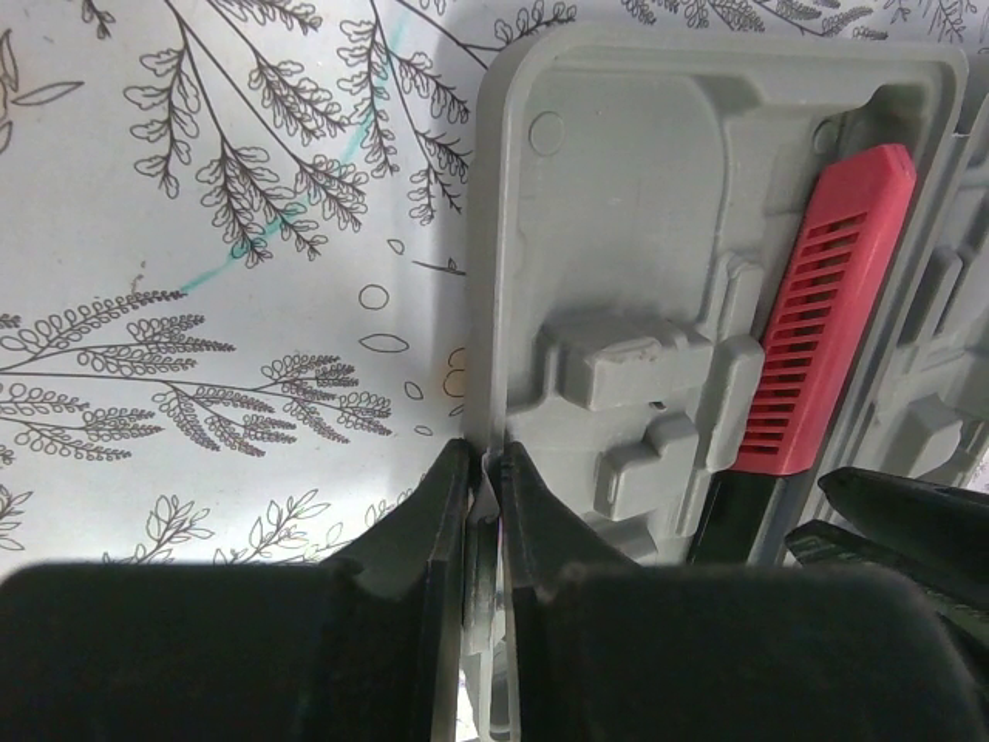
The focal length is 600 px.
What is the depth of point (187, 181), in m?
0.101
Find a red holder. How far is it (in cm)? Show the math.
Position in the image: (853, 220)
Opposite edges: (766, 474), (879, 145)
Size in pixels = sqrt((879 - 766)^2 + (474 - 145)^2) = 348 px
Real size ≈ 9.4 cm
Distance = focal length * real size / size in pixels = 600 * 9.4 / 348 = 16.2 cm
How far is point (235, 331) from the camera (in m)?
0.116
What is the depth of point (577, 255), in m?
0.139
